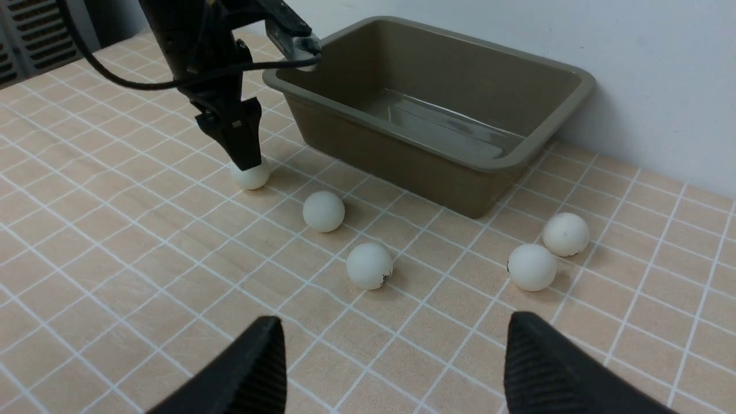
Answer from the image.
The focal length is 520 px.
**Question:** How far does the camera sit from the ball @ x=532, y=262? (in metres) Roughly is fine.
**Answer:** 0.43 metres

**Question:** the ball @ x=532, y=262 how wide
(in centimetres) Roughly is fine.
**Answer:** 4 centimetres

